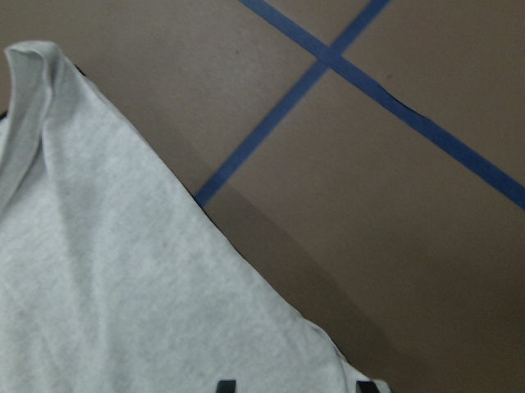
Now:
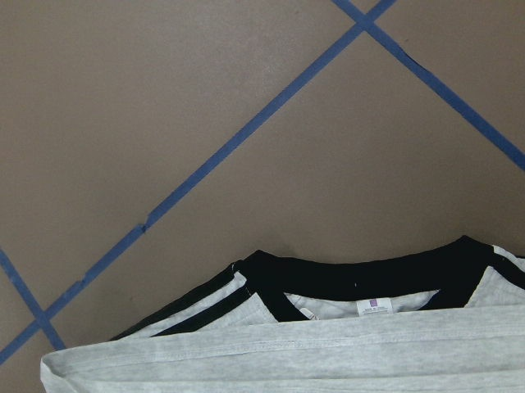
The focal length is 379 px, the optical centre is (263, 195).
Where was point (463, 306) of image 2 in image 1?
out of view
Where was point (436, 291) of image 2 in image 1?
out of view
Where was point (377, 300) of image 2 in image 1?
out of view
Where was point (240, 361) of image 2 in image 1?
out of view
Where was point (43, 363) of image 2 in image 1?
out of view
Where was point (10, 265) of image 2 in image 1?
out of view
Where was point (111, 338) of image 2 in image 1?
out of view
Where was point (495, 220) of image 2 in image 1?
out of view
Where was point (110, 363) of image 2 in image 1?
out of view
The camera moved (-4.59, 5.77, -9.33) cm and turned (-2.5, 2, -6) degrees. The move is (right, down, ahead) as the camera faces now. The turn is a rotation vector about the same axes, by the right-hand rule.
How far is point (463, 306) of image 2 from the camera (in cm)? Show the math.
In image 1: out of view, so can't triangulate
Depth ~ 28.0 cm
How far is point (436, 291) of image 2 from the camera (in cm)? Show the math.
In image 1: out of view, so can't triangulate
Depth ~ 28.5 cm
